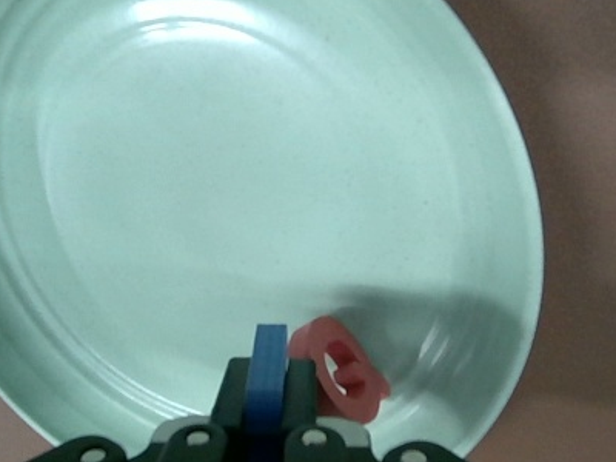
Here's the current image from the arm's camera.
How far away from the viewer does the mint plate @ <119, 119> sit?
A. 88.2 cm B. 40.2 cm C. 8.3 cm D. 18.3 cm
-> D
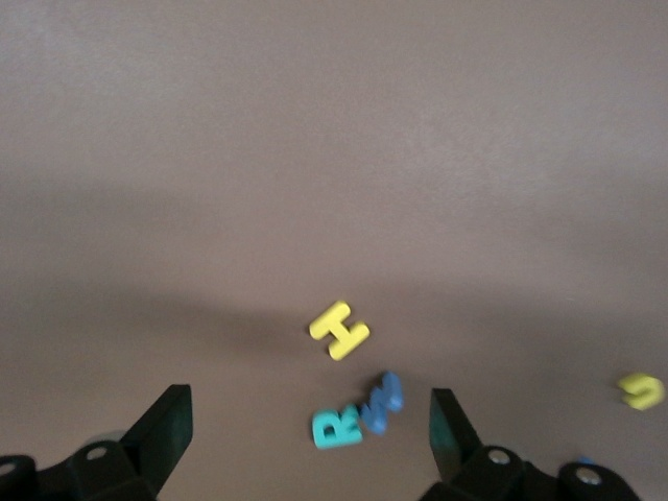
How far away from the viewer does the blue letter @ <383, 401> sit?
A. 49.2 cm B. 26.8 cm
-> B
